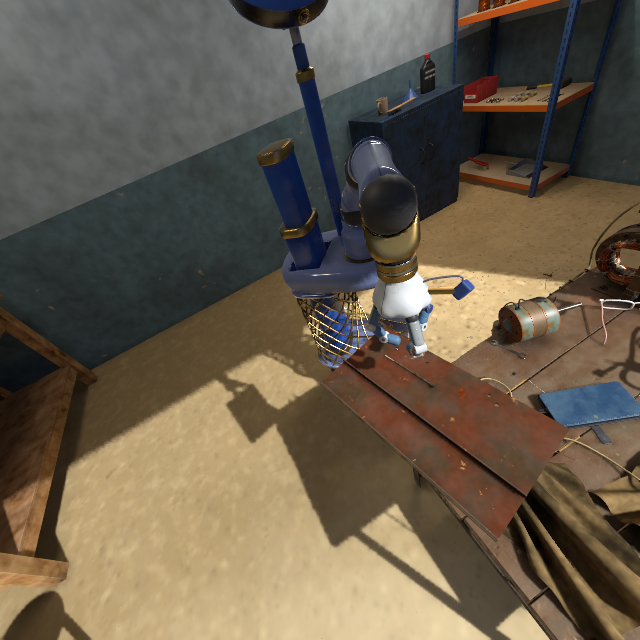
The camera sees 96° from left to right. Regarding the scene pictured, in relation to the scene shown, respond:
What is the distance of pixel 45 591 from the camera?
1337 millimetres

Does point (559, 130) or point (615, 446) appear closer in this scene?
point (615, 446)

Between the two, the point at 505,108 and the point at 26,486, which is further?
the point at 505,108

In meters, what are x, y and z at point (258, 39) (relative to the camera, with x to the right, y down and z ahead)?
(-0.392, -1.786, 1.838)

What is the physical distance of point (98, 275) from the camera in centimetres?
212.3

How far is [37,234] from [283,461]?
6.873 ft

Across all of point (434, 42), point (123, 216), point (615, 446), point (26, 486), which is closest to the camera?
point (615, 446)

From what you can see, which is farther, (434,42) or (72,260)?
(434,42)

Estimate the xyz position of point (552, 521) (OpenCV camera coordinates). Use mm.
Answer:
(431, 374, 536)

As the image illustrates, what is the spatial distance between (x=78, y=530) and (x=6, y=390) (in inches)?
52.95

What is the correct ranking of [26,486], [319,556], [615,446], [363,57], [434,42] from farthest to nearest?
1. [434,42]
2. [363,57]
3. [26,486]
4. [319,556]
5. [615,446]

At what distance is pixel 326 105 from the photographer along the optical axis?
221.6cm

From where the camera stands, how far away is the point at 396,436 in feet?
1.605

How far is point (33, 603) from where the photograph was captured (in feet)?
4.317

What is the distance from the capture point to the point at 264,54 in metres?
1.890

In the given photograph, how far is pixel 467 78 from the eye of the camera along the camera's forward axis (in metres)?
2.626

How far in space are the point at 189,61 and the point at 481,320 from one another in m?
2.352

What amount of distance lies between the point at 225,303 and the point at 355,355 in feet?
7.218

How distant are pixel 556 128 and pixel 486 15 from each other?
1049 mm

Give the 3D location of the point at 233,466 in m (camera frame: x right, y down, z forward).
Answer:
(-0.452, 0.766, 1.510)

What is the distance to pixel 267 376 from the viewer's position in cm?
187.5

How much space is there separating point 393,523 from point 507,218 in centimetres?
236.6

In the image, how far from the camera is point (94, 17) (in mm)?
1502
